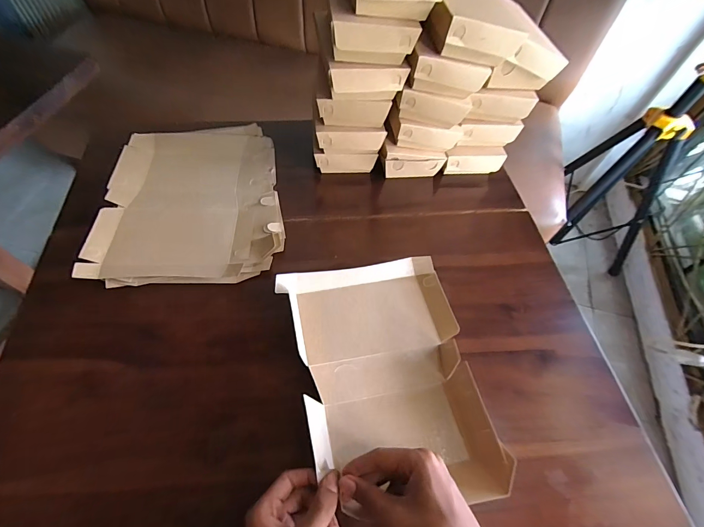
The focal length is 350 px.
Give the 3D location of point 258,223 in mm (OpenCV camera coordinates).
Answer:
(-152, -63, 563)

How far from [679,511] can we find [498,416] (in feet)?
0.690

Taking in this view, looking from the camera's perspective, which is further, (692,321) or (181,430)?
(692,321)

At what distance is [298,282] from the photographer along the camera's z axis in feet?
1.636

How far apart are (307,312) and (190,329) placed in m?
0.157

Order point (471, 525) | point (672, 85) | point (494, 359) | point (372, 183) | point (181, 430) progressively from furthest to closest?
1. point (672, 85)
2. point (372, 183)
3. point (494, 359)
4. point (181, 430)
5. point (471, 525)

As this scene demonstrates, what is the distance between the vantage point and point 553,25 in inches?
45.36

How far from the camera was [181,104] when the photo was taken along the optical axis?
4.764 feet

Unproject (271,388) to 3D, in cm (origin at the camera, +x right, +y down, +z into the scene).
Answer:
(-10.0, 15.6, 43.0)

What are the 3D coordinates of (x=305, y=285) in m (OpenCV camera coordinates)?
(-0.068, 0.033, 0.501)

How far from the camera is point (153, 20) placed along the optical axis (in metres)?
1.397

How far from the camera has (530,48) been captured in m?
0.511

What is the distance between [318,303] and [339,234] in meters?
0.143

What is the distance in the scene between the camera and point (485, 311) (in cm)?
51.4

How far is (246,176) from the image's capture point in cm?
62.5

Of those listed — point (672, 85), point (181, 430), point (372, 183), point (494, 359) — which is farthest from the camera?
point (672, 85)

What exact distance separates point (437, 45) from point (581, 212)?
1.067 metres

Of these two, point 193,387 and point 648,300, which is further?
point 648,300

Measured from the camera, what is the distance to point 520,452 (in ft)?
1.354

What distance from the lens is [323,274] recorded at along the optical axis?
512 mm

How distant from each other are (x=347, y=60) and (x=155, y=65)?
137.3 cm

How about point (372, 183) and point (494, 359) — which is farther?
point (372, 183)

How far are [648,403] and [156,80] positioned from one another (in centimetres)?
221.2
